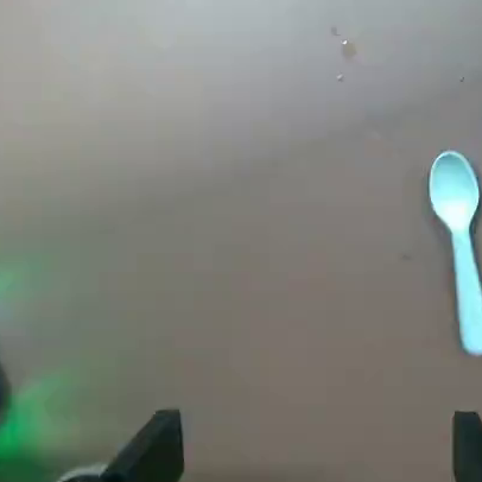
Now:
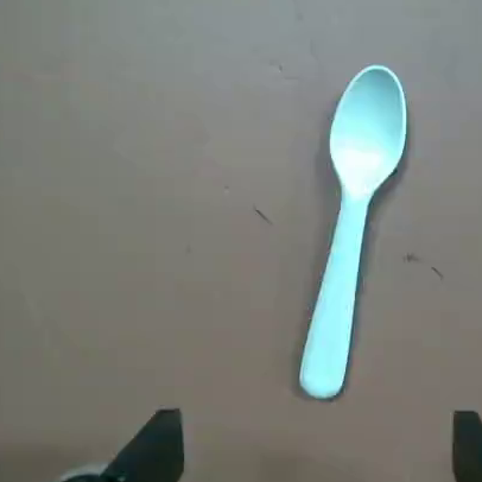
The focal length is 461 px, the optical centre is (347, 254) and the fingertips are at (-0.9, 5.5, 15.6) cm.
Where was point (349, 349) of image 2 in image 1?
out of view
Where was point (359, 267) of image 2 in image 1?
[477, 269]
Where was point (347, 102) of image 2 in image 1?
[434, 178]
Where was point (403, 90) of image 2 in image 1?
[465, 159]
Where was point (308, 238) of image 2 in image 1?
[435, 261]
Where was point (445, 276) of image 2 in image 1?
out of view
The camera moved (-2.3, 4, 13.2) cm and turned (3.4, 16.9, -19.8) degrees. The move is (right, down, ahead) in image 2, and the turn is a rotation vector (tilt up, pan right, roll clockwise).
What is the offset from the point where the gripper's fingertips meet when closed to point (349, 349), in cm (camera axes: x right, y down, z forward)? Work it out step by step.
Match in image 1: out of view, so can't triangulate
Depth by eye ≈ 23.0 cm
Right of the camera = (x - centre x) * depth / focal length = (349 - 347) * 23.0 / 461 = 0.1 cm
Down from the camera = (y - centre y) * depth / focal length = (349 - 254) * 23.0 / 461 = 4.7 cm
Offset = (right, down, depth) - fingertips = (0.1, 4.7, 23.0) - (-0.9, 5.5, 15.6) = (1.0, -0.8, 7.4) cm
Would closing now pinch that exact spot? no
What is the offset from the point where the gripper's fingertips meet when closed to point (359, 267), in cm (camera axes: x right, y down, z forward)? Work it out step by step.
Match in image 1: (477, 269)
Lens distortion: small
With the camera's turn undone = (477, 269) rotated by (-3.4, -16.9, 19.8) degrees = (324, 314)
Parallax in y = 314 - 267 = 47 px
Pixels from centre = 314 - 254 = 60 px
Depth = (focal length * move down - pixels from centre * move ahead) / parallax = (461 * 4 - 60 * 13.2) / 47 = (1844 - 792) / 47 = 1052 / 47 = 22.4 cm
Right of the camera = (x - centre x) * depth / focal length = (359 - 347) * 22.4 / 461 = 0.6 cm
Down from the camera = (y - centre y) * depth / focal length = (267 - 254) * 22.4 / 461 = 0.6 cm
Offset = (right, down, depth) - fingertips = (0.6, 0.6, 22.4) - (-0.9, 5.5, 15.6) = (1.5, -4.9, 6.8) cm
Would closing now pinch that exact spot? no
